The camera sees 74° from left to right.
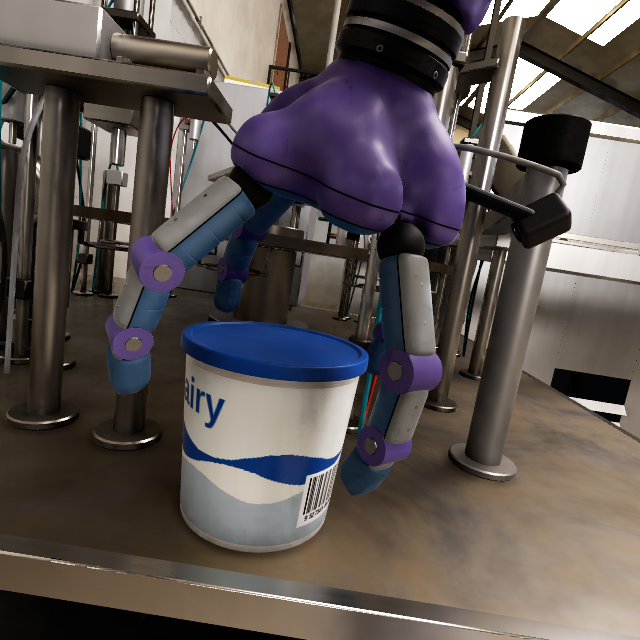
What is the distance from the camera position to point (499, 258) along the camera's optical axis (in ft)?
2.585

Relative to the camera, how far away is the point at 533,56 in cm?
1019.9

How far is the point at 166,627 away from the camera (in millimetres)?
880

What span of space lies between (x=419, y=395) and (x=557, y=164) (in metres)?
0.302

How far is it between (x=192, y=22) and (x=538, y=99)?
12.142 meters

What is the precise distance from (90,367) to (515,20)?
69.8cm

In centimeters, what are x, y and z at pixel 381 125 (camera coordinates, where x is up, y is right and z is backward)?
(8.8, 2.8, -19.0)

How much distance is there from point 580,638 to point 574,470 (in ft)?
0.863

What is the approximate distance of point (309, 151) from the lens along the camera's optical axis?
7.37 inches

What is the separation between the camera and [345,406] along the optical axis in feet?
0.886

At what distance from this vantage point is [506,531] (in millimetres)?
327

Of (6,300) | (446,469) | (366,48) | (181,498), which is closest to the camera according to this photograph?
(366,48)

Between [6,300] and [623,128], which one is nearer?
[6,300]

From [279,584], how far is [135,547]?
8.9 centimetres

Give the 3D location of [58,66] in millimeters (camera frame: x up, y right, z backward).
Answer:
(187, -193, -310)

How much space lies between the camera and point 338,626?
0.233m

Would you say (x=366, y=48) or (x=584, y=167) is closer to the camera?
(x=366, y=48)

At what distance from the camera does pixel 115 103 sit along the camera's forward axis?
1.202ft

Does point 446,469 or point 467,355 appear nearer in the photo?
point 446,469

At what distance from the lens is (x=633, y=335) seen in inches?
59.37

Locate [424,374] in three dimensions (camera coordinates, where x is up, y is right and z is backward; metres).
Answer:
(-0.025, 0.048, -0.191)

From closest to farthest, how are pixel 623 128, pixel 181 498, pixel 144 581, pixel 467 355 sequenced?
pixel 144 581 → pixel 181 498 → pixel 467 355 → pixel 623 128

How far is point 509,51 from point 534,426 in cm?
49.6
